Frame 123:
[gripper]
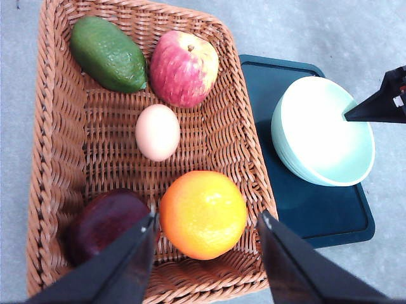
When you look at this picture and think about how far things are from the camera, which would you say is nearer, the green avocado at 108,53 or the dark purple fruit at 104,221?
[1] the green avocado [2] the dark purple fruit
[2] the dark purple fruit
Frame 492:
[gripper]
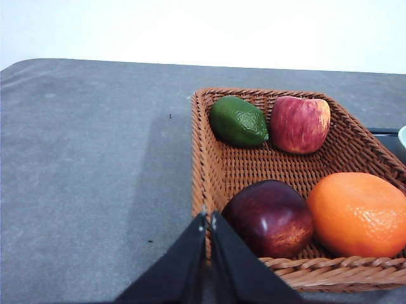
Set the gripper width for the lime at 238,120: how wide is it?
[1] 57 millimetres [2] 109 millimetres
[1] 57 millimetres
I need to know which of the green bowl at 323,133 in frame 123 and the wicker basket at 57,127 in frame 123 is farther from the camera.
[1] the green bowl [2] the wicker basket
[1] the green bowl
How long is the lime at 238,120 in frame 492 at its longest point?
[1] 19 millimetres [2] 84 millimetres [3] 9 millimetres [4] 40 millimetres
[2] 84 millimetres
